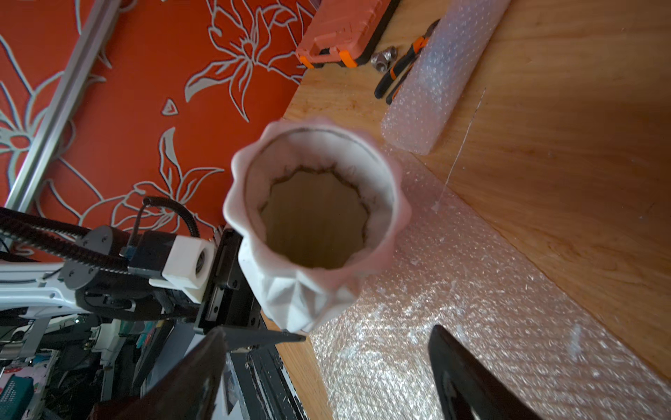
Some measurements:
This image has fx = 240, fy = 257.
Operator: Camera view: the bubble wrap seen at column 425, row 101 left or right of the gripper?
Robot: For the bubble wrap seen at column 425, row 101, it's right.
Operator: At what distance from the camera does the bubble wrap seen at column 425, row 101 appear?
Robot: The camera is 13.0 inches from the bubble wrap seen at column 425, row 101.
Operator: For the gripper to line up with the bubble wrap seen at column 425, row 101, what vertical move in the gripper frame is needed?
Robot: Just 2.4 inches up.
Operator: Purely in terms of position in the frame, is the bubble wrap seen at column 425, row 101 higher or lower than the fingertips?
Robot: The bubble wrap seen at column 425, row 101 is higher in the frame.
